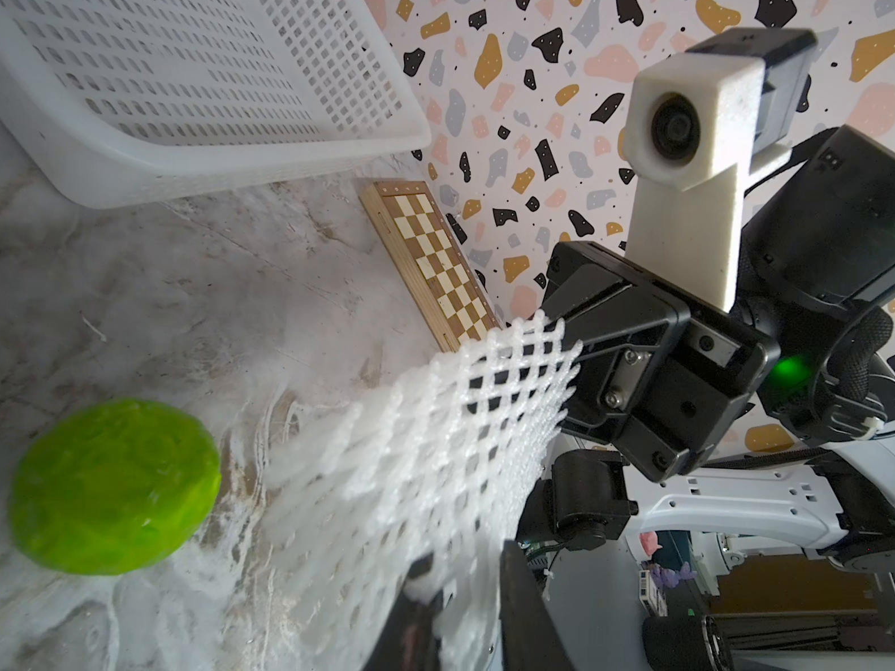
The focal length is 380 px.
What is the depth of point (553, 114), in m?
0.568
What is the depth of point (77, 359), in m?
0.206
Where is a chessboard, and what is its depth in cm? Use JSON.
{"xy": [398, 203], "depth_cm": 46.1}
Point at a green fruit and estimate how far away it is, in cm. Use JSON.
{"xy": [116, 483], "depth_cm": 15.3}
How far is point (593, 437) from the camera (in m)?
0.169
